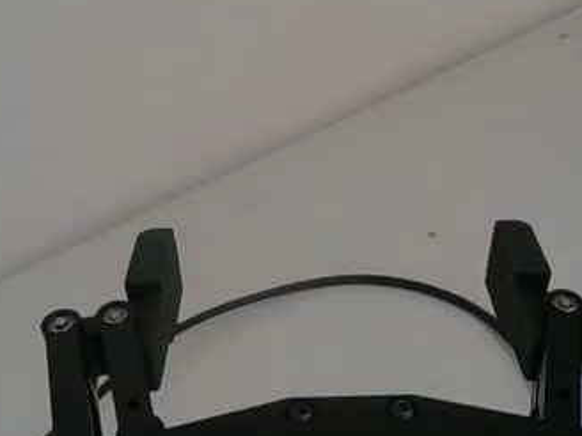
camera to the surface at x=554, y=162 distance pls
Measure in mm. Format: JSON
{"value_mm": 476}

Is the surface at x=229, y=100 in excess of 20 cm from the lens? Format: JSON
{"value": true}

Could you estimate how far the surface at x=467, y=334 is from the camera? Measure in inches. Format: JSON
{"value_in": 14.6}

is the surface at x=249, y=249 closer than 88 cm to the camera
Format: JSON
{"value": true}

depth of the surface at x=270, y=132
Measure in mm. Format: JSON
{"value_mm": 550}

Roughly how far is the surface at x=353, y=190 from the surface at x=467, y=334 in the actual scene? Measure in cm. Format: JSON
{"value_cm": 15.9}

